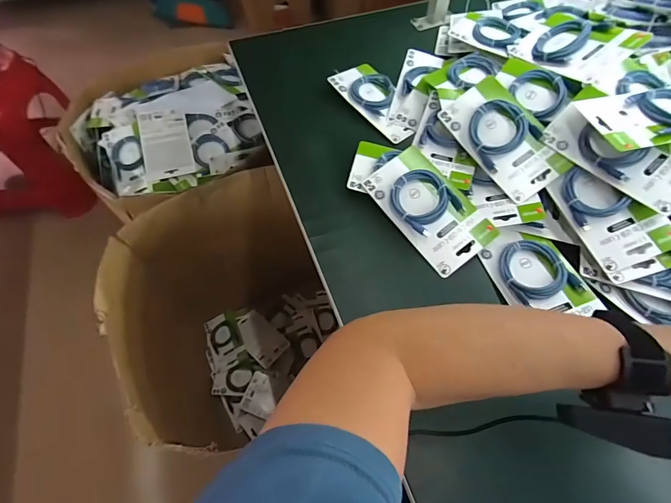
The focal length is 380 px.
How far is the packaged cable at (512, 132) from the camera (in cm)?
54.6
